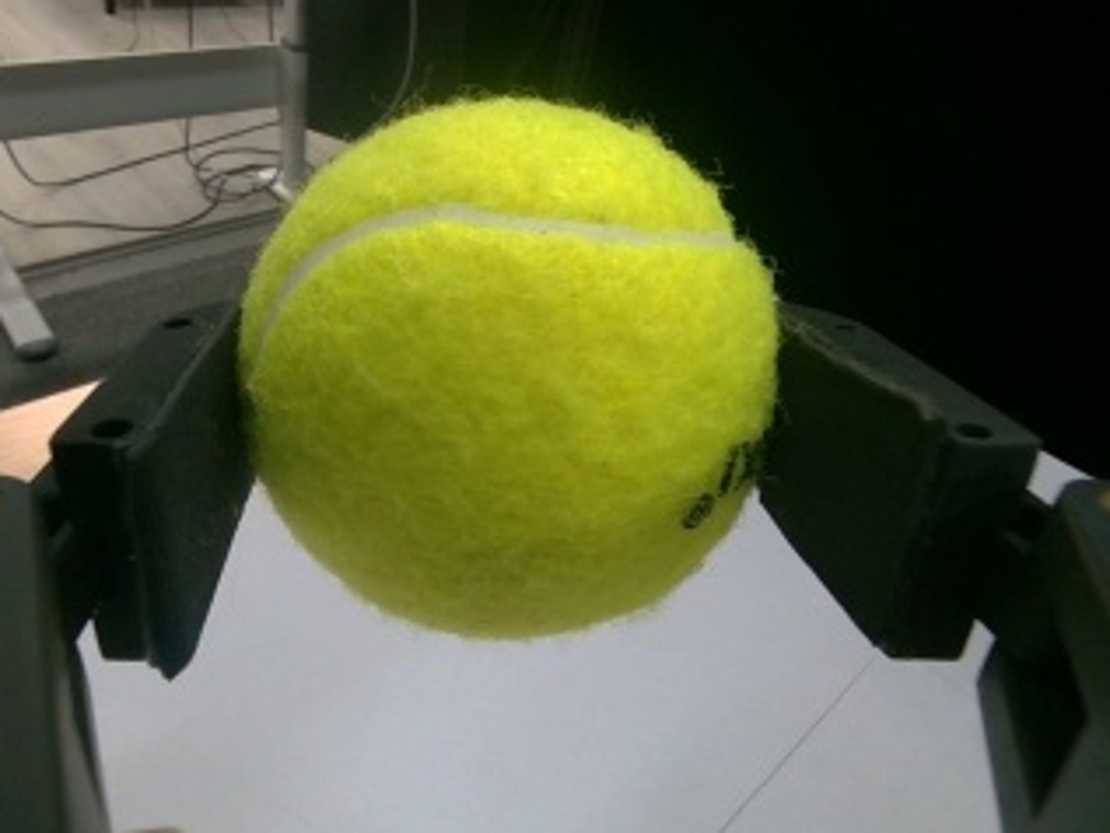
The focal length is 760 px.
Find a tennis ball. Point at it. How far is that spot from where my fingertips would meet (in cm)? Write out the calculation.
Where the fingertips would meet: pixel (484, 387), depth ≈ 10.8 cm
Tennis ball: pixel (505, 362), depth ≈ 8.1 cm
Ahead = object depth - fingertip depth = 8.1 - 10.8 = -2.7 cm
Right of the fingertips ≈ 0.1 cm
Down from the fingertips ≈ -0.2 cm
Straight-line distance = √(ahead² + right² + down²) = √((-2.7)² + 0.1² + (-0.2)²) = 2.7 cm
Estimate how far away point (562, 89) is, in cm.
154.5
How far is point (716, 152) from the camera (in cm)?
139.9
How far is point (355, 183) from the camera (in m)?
0.089
